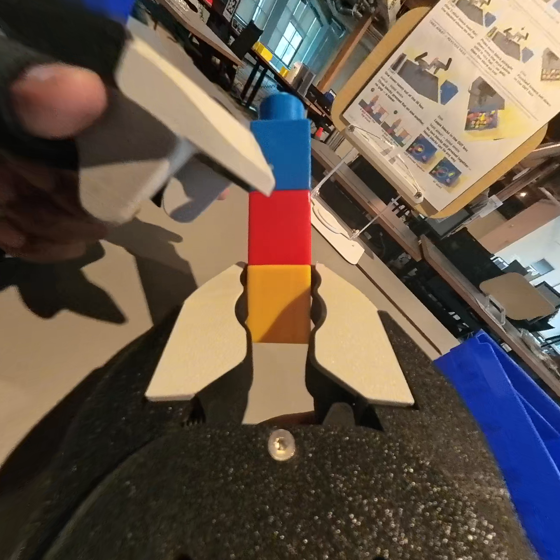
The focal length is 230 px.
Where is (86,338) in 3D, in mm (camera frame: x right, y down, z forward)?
(-113, 34, 138)

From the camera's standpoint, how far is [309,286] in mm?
114

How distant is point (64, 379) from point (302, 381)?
0.168m

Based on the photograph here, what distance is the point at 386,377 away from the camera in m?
0.066

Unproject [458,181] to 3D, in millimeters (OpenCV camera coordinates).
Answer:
(344, -190, 452)

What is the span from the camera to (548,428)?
34.6cm

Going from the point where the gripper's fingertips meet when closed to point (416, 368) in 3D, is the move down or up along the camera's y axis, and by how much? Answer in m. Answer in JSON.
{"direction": "down", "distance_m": 0.037}

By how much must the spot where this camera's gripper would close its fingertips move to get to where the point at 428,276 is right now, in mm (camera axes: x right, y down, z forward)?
(1027, -13, 1484)

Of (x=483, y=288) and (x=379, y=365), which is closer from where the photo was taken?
(x=379, y=365)

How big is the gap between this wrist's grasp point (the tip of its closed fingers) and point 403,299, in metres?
0.496

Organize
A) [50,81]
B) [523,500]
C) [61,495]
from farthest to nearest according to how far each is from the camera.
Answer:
[523,500]
[50,81]
[61,495]

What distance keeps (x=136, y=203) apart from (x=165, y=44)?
0.831 metres

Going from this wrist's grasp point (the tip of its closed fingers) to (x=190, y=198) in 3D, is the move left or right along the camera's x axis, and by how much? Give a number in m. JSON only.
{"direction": "left", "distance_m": 0.058}

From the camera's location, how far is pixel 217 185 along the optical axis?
153mm

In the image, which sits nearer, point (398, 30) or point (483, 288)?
point (398, 30)

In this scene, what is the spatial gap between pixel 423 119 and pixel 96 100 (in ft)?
1.840

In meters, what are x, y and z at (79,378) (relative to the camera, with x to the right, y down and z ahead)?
(-0.107, 0.052, 0.125)

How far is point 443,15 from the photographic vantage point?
0.416 metres

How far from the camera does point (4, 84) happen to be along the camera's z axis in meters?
0.067

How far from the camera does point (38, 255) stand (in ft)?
0.416

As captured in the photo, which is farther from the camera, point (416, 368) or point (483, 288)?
point (483, 288)

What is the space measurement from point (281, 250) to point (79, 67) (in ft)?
0.294

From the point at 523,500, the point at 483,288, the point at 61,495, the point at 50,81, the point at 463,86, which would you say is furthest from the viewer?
the point at 483,288

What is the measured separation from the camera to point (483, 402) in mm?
259

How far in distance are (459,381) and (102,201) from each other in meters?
0.402

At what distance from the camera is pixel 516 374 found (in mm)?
340

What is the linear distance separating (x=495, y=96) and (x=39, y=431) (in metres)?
0.701
